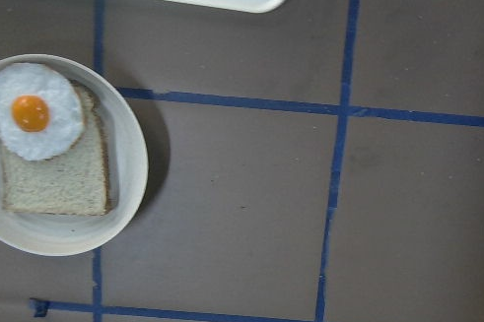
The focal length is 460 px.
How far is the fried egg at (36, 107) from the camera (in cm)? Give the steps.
True size ≈ 9.2 cm
Endpoints: (36, 64), (36, 160)
Size in pixels = 160 - 64 = 96 px
Depth = focal length * true size / size in pixels = 460 * 9.2 / 96 = 44.1 cm
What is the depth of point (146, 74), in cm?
45.3
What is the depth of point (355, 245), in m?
0.489
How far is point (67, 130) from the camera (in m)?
0.439
